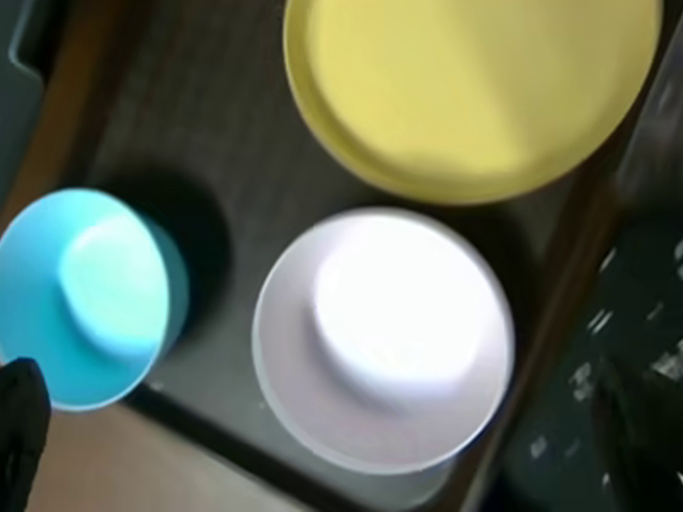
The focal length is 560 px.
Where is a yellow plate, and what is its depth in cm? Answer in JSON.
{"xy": [474, 19], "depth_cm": 29.8}
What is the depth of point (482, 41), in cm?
29.6
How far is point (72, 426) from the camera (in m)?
0.351
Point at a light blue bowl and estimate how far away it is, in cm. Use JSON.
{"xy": [87, 274], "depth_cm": 35.0}
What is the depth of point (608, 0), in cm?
27.4
